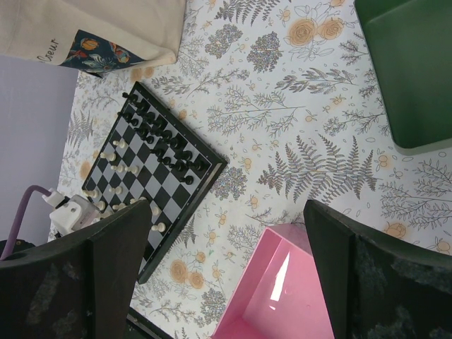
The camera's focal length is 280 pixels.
the green tray at [407, 32] is the destination; in depth from the camera, the board at [157, 183] goes closer
To place the green tray at [407, 32] at the board at [157, 183], the robot would have to move it horizontally to the left in the image.
The green tray at [407, 32] is the target; the vertical direction the board at [157, 183] needs to travel in the image is up.
